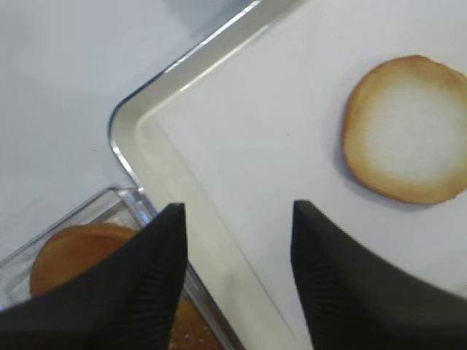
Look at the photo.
what sideways move puts the gripper in line with the tray @ (124, 207) in cm? Leave out the unit. Use signs: + is right.
Answer: -7.8
I need the approach-axis distance from the fingertips to the tray @ (124, 207). Answer in cm. Leave out the unit.
Answer: 12.2
